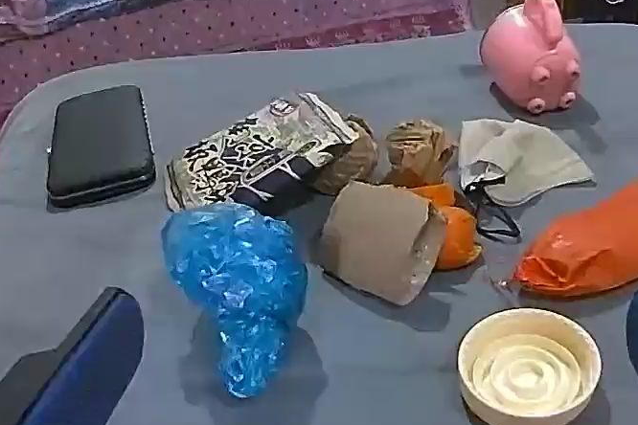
(1) Suppose a bug flipped the camera feed horizontally. Would the pink piggy bank then show up to the right or left of the black wallet?
Solution: left
(2) Suppose a hand passes sideways just in front of the lens, blocking the black wallet earlier than the pink piggy bank. From which side, left or right, did it enter?
Solution: left
(3) If the orange bag located at (x=602, y=246) were shoved to the right across the picture, would it head toward the edge or the middle?
Solution: the edge
